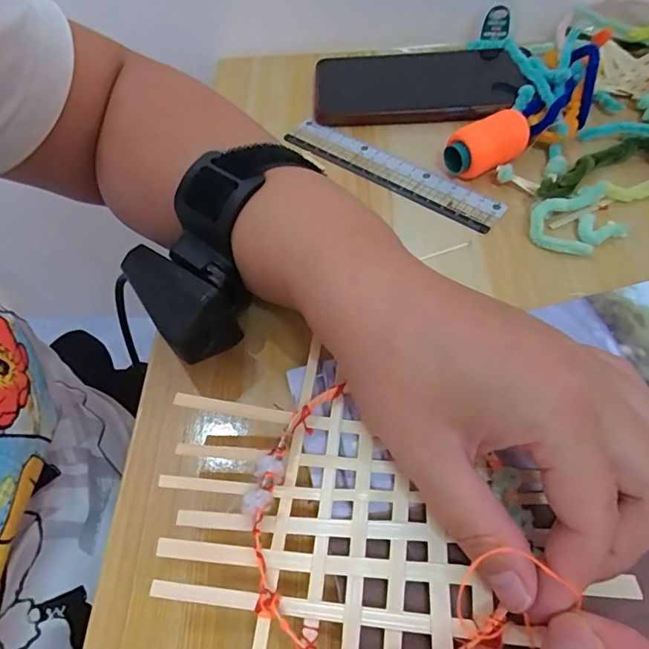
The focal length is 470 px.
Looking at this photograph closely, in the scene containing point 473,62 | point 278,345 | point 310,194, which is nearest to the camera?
point 310,194

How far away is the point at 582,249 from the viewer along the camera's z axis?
25.7 centimetres

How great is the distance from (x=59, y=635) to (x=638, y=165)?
409 millimetres

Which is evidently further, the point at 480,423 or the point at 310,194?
the point at 310,194

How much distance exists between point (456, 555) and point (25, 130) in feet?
0.878

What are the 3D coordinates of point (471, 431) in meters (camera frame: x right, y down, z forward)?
(0.046, 0.034, 0.146)

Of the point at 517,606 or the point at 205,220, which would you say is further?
the point at 205,220

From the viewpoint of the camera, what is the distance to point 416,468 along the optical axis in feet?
0.517

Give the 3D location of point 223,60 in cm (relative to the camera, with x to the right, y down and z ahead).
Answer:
(-8.5, -22.4, 39.6)

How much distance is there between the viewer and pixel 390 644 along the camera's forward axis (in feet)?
0.523

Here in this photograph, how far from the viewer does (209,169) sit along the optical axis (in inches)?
8.16

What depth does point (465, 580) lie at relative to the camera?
0.554 feet

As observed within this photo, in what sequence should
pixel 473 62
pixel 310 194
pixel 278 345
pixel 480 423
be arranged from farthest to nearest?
pixel 473 62, pixel 278 345, pixel 310 194, pixel 480 423

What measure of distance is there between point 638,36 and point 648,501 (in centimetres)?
36.5

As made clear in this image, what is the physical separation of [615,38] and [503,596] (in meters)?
0.402

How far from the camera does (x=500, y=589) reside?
153 millimetres

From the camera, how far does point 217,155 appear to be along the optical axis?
0.696 feet

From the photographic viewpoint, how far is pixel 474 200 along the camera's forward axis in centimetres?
28.8

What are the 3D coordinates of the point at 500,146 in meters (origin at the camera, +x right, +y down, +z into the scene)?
(0.109, -0.110, 0.288)

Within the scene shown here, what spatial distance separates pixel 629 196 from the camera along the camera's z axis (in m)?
0.281

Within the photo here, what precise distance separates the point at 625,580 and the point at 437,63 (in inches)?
14.24

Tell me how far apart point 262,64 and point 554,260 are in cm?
26.8

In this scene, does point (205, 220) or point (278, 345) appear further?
point (278, 345)
